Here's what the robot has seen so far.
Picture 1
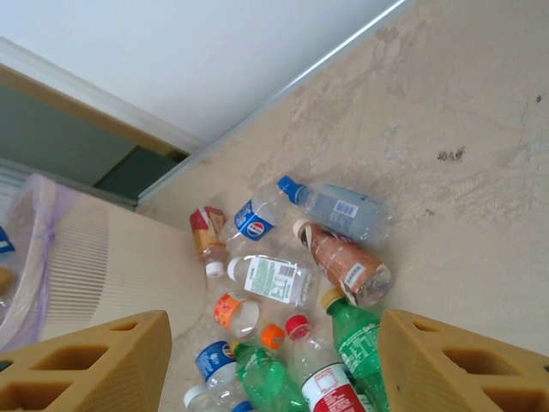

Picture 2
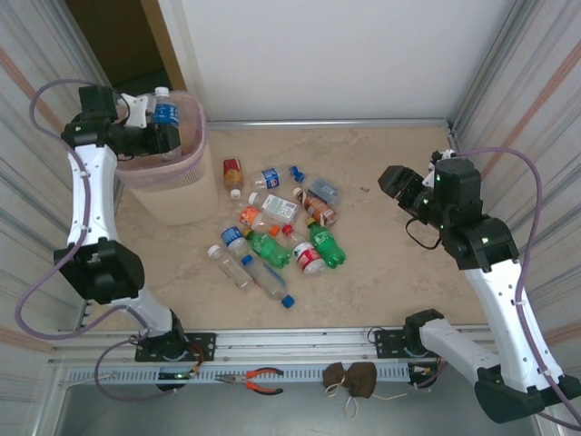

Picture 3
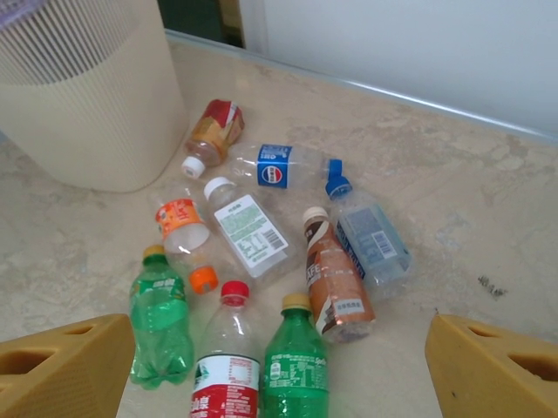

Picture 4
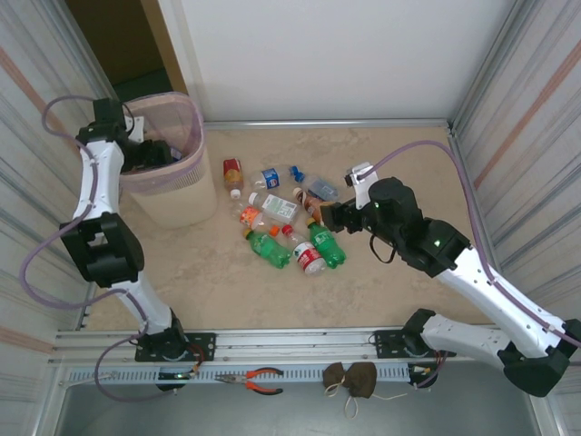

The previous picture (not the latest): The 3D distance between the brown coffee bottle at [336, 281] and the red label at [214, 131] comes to 29 centimeters.
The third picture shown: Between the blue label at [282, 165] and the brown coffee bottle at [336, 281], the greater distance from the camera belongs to the blue label.
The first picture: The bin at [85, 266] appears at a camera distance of 48 centimeters.
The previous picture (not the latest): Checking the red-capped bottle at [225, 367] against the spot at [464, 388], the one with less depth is the spot at [464, 388].
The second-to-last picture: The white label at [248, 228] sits 42 centimeters from the camera.
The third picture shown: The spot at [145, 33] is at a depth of 41 centimeters.
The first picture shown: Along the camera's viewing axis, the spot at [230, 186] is 69 centimeters out.
